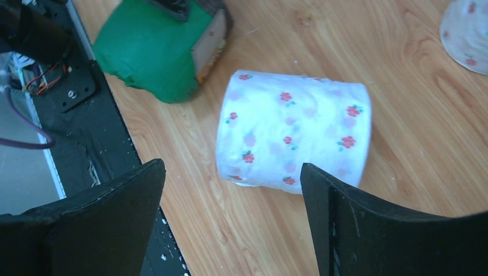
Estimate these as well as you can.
sensor-to-green-wrapped paper towel roll at (158, 51) distance (mm): 232
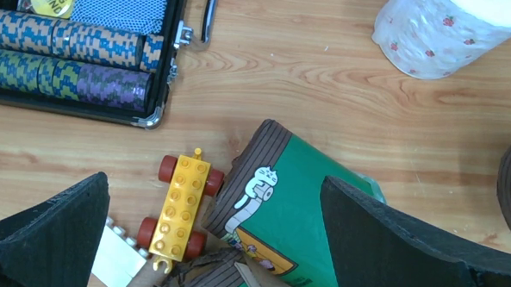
sensor-to-toy car at (169, 237) distance (mm): 344
